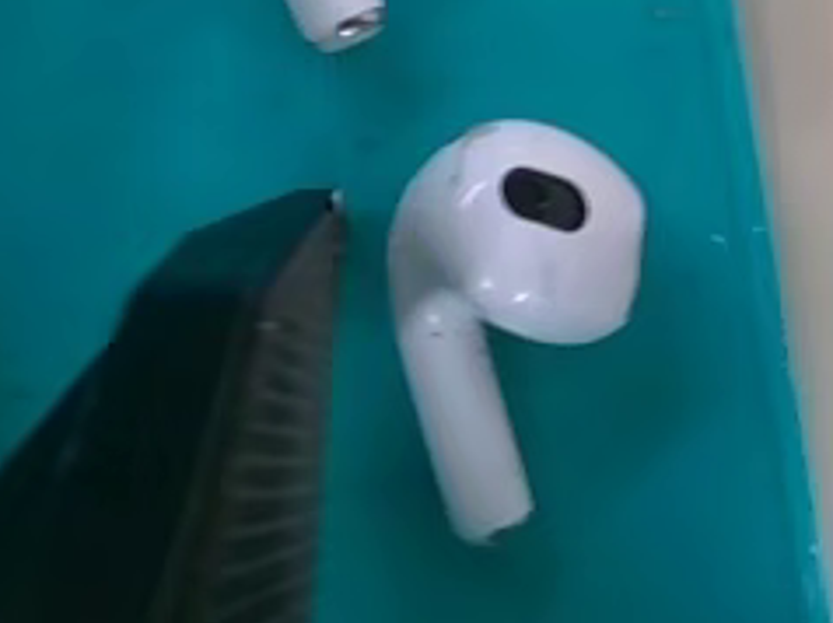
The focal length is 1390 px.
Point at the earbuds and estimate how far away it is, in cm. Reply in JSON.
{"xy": [505, 260], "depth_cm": 9.7}
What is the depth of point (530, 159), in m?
0.10
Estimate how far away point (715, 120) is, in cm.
11.1
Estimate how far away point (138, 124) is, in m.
0.11
